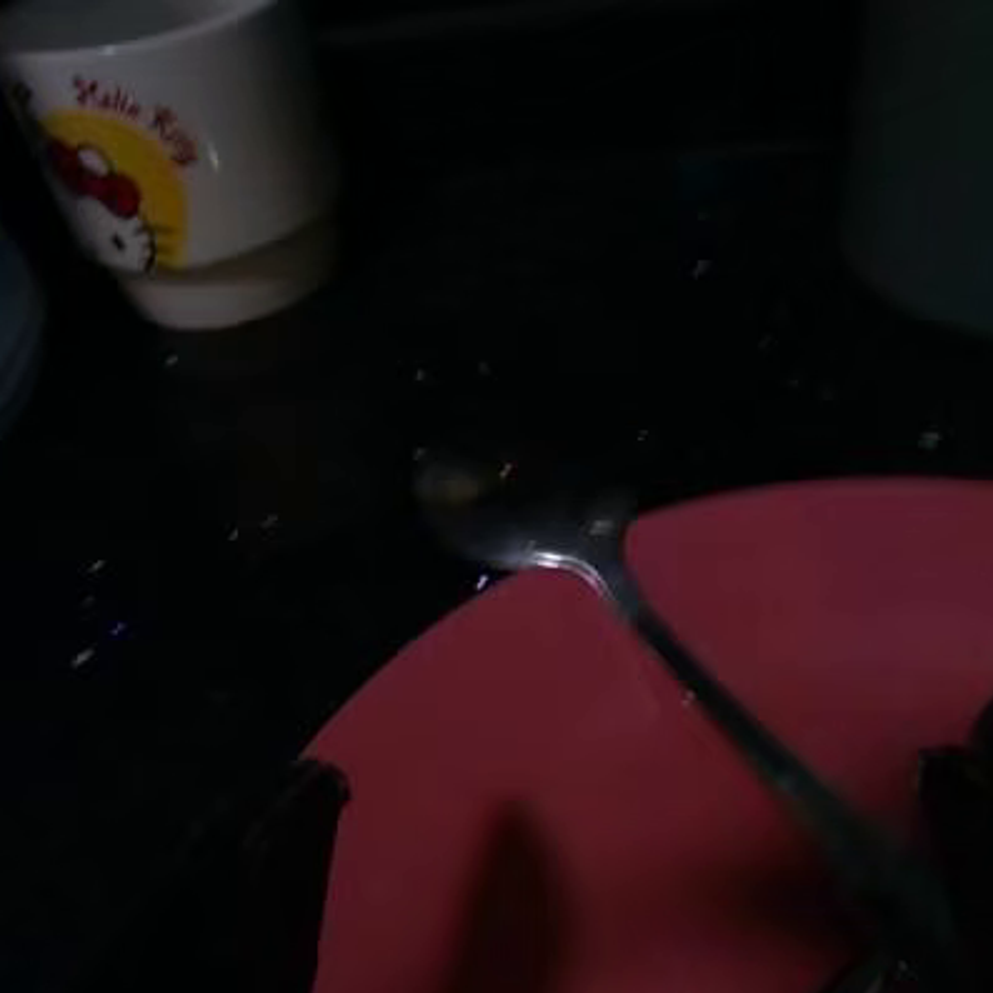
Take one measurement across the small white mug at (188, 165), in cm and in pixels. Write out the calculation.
Physical size ≈ 7.5 cm
Edge pixels: (43, 165), (333, 165)
Size in the image = 333 - 43 = 290 px
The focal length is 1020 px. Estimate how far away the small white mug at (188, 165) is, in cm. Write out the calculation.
Distance = focal length * physical size / size in the image = 1020 * 7.5 / 290 = 26.4 cm
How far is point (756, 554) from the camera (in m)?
0.19
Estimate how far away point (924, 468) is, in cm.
22.6
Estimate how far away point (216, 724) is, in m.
0.19
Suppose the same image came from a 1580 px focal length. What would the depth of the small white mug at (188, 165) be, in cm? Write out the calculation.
Distance = focal length * physical size / size in the image = 1580 * 7.5 / 290 = 40.9 cm
